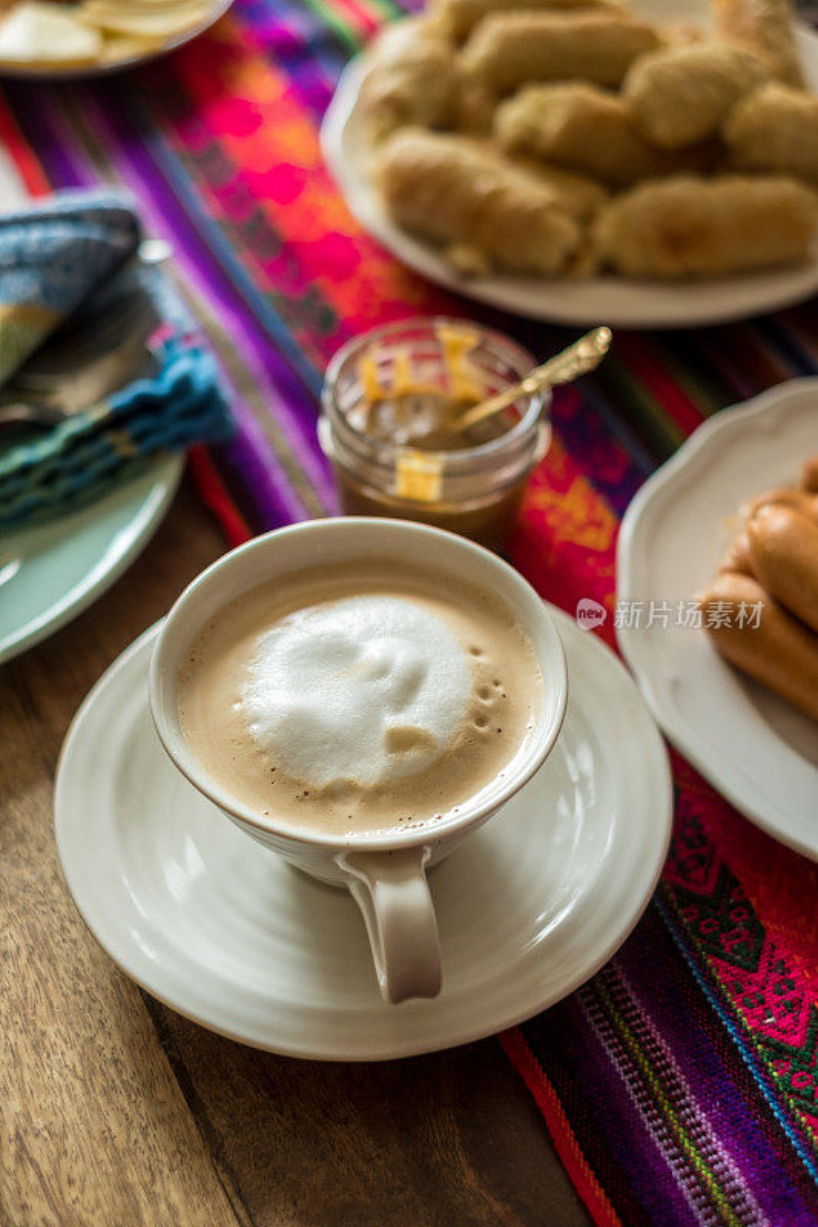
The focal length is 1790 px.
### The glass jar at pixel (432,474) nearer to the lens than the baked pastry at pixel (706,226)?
Yep.

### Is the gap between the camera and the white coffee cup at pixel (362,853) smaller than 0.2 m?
Nope.

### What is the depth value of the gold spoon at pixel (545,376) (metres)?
0.536 m.

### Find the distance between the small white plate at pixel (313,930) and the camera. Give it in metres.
0.435 m.

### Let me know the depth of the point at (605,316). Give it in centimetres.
60.1 cm.

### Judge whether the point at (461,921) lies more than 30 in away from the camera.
Nope.

